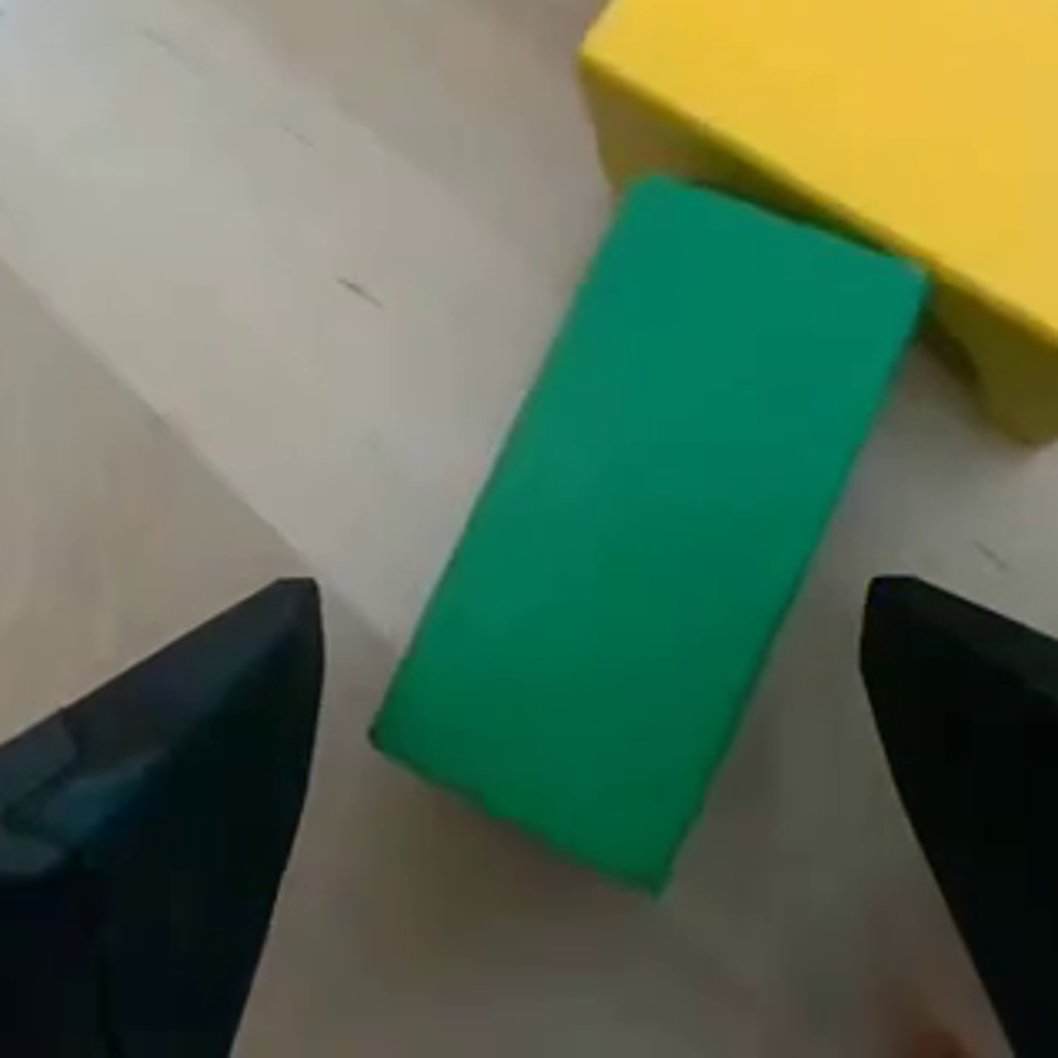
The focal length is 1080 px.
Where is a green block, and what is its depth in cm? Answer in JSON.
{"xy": [659, 525], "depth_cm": 9.7}
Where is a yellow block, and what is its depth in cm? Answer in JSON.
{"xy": [959, 128], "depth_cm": 9.8}
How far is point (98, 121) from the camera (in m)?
0.154
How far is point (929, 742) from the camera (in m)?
0.092
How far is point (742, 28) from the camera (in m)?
0.104
